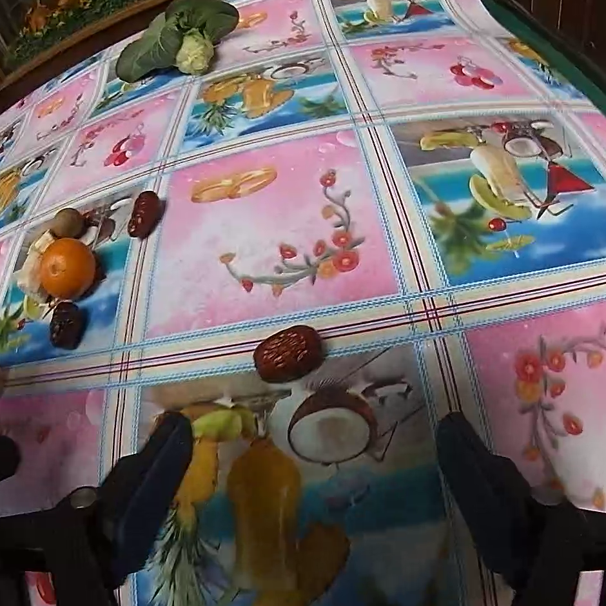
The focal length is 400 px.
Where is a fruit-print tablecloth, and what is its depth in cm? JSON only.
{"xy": [291, 228], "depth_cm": 20.1}
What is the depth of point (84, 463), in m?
0.155
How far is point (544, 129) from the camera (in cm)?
21.1
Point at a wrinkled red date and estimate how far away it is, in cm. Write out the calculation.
Location: (289, 352)
Edge pixels: (255, 367), (324, 343)
Span in pixels = sqrt((324 - 255)^2 + (367 - 343)^2) = 73 px
Actual span ≈ 2.9 cm
Distance from the camera = focal length * actual span / span in pixels = 400 * 2.9 / 73 = 15.9 cm
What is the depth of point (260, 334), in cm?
17.3
